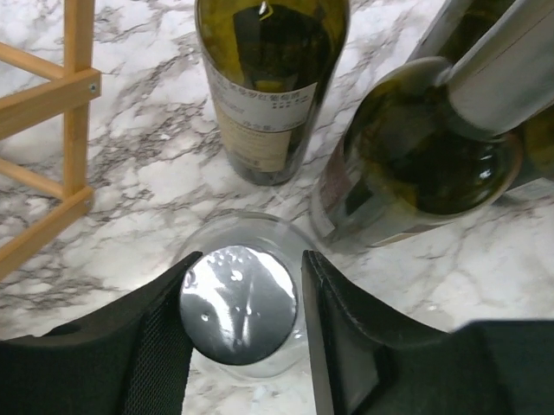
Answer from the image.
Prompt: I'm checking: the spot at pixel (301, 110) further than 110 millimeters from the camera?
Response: yes

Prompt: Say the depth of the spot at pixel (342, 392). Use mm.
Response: ~80 millimeters

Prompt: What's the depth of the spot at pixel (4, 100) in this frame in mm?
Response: ~209 millimeters

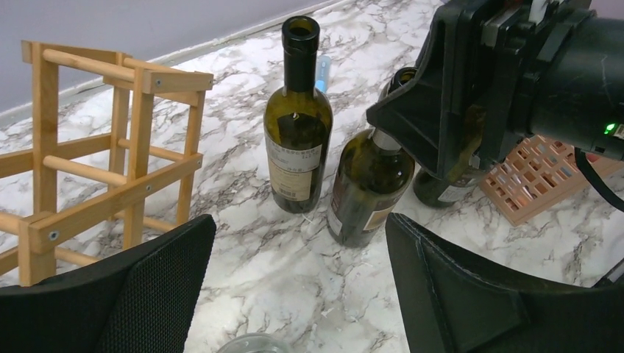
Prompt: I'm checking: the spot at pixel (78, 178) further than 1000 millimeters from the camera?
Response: no

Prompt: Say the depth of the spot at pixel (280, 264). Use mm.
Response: ~445 millimeters

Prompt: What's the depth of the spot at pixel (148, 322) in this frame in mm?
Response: ~89 millimeters

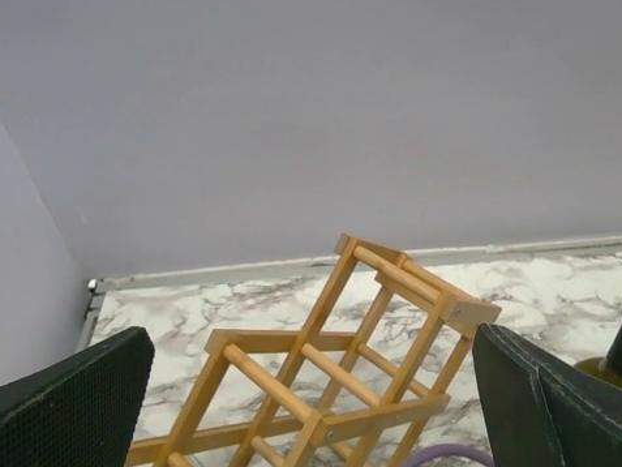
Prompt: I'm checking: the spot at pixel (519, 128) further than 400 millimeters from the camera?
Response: yes

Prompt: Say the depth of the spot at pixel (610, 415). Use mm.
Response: ~82 millimeters

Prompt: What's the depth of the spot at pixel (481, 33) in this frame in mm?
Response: ~644 millimeters

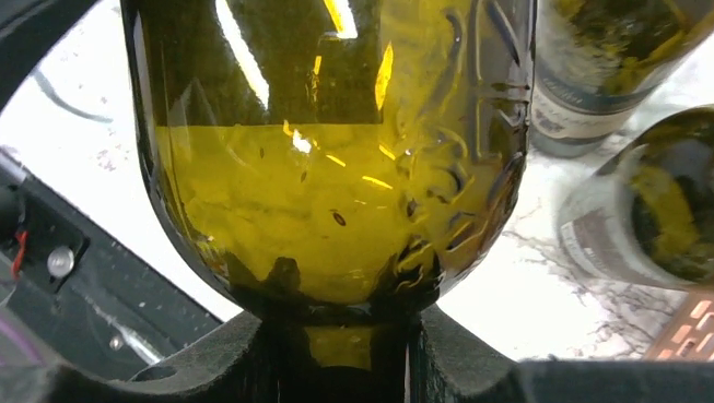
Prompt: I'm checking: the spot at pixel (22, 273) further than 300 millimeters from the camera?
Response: yes

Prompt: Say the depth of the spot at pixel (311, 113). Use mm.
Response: ~66 millimeters

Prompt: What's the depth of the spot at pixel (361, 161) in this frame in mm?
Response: ~69 millimeters

